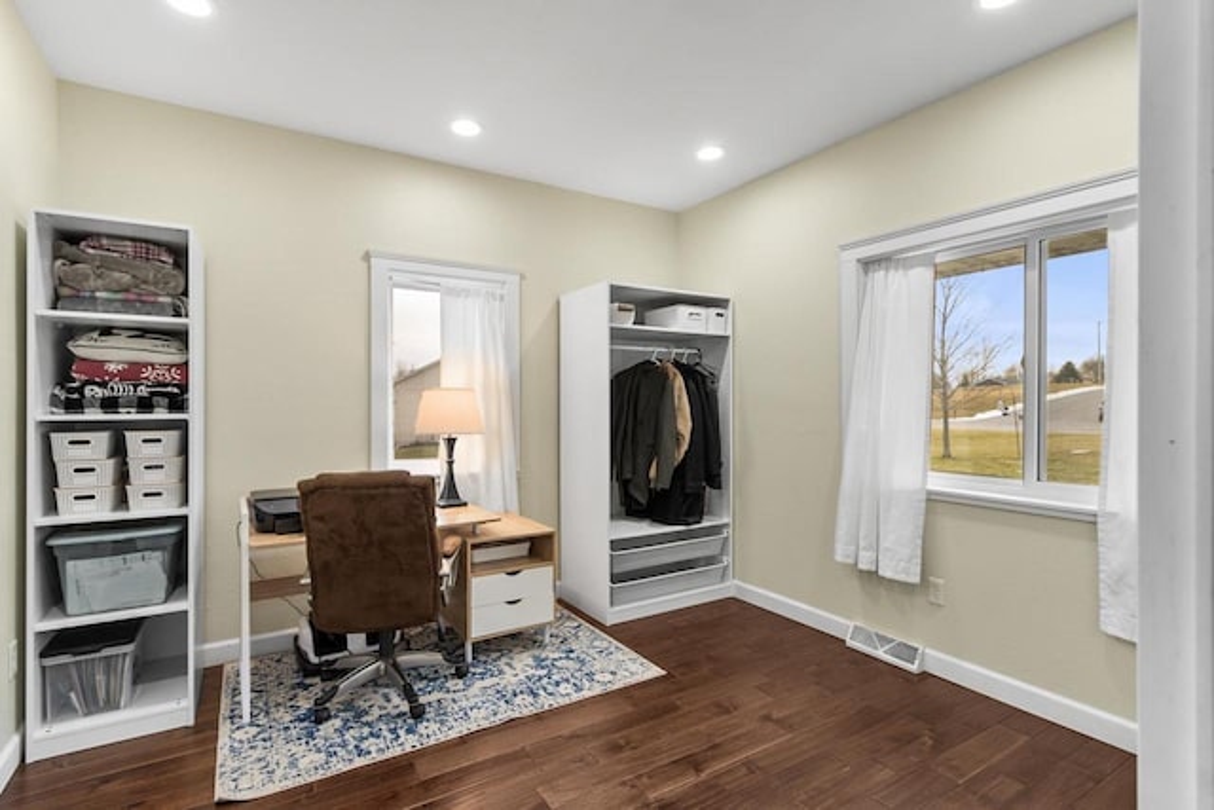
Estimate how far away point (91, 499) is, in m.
2.531
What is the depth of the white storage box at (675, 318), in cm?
411.7
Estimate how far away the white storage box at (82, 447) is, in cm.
253.1
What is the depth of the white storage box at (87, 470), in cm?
253.3
